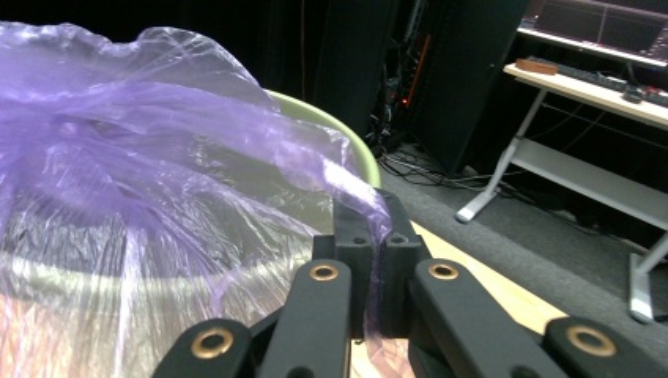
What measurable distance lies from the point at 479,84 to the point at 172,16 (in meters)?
1.32

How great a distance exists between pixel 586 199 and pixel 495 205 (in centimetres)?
46.6

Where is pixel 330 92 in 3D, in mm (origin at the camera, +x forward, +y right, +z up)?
(1676, -16, 474)

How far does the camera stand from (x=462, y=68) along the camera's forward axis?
1.68 meters

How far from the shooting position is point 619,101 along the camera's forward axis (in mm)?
1216

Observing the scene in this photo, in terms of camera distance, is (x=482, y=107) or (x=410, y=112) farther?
(x=410, y=112)

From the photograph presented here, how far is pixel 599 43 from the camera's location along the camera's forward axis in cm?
142.2

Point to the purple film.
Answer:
(156, 196)

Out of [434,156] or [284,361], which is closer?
[284,361]

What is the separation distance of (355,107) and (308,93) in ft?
0.87

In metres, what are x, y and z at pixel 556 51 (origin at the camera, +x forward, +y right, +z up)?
(1.512, 0.995, 0.613)

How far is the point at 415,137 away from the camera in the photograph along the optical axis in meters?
2.11

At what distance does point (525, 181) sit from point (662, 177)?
1.864ft

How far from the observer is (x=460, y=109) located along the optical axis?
1.70 metres

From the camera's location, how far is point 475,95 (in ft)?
5.28

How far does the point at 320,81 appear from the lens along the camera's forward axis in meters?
1.67

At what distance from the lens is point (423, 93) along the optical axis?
2.00 meters
